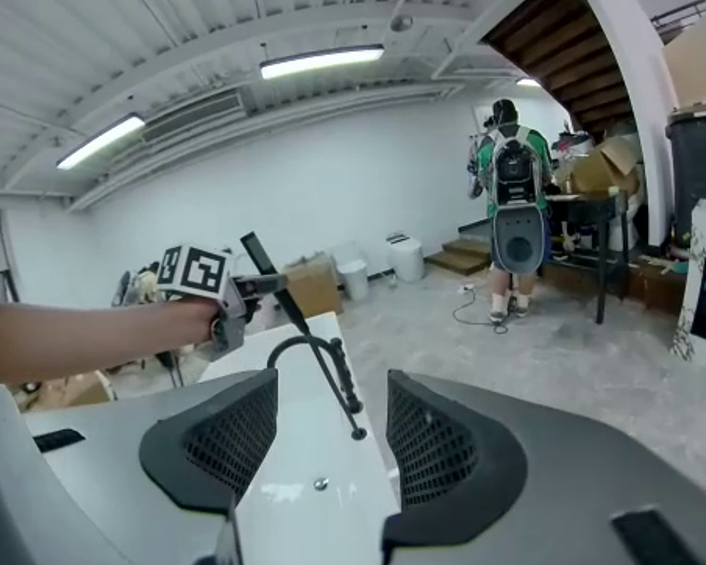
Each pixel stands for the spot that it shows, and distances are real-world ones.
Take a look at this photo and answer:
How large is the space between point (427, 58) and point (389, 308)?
313.0 centimetres

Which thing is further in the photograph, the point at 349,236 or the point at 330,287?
the point at 349,236

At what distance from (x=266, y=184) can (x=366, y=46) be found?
2084mm

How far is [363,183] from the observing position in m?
3.210

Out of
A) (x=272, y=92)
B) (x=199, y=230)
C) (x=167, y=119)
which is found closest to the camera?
(x=167, y=119)

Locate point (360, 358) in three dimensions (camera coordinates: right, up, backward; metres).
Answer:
(0.062, -0.618, -1.904)

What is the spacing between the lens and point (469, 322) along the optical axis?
192.2 cm

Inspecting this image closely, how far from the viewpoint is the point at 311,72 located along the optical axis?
218.7cm

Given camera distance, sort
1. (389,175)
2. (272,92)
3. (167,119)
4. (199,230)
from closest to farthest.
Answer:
(167,119)
(272,92)
(199,230)
(389,175)

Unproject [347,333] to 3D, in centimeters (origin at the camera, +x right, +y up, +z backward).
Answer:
(-5.0, -50.3, -232.6)

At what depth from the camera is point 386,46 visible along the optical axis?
1.934 m

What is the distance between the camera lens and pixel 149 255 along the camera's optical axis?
275.6cm

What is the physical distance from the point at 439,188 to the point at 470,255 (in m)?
1.201

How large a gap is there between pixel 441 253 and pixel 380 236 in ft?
3.303

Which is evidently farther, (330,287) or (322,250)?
(322,250)

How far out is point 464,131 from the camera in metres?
3.332

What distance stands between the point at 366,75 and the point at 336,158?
1261mm

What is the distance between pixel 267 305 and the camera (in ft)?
10.271

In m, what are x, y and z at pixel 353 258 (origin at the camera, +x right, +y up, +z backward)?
(0.014, 0.330, -3.214)

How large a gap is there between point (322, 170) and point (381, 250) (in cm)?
145.1

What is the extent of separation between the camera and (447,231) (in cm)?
368.7

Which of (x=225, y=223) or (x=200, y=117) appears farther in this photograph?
(x=225, y=223)

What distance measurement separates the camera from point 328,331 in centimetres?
122.5
